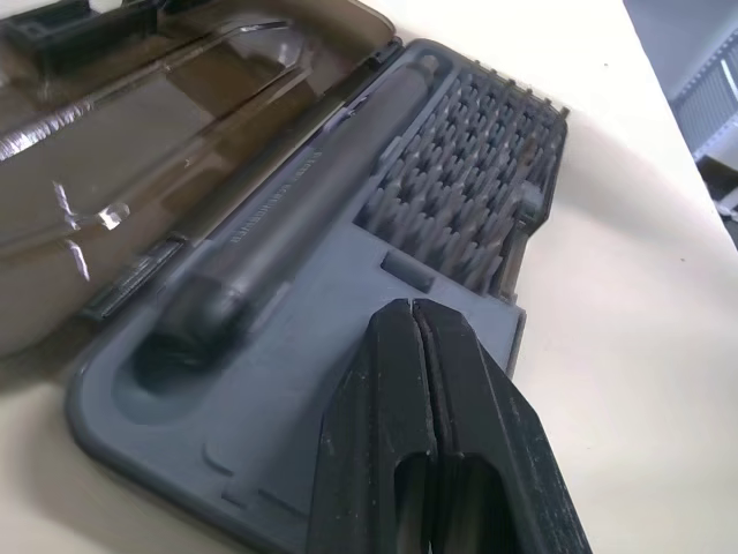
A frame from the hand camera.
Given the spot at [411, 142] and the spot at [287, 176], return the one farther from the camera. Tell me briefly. The spot at [411, 142] is the more distant one.
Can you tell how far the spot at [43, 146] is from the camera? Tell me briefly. Estimated at 11.8 centimeters.
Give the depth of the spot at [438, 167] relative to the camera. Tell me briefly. 14.4 centimeters from the camera.
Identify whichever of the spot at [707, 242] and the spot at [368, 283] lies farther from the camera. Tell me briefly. The spot at [707, 242], I'd say.
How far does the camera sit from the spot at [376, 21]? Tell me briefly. Close to 22.0 centimeters.
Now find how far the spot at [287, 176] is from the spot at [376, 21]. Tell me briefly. Close to 14.2 centimeters.
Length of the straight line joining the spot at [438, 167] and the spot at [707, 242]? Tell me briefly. About 15.9 centimeters.
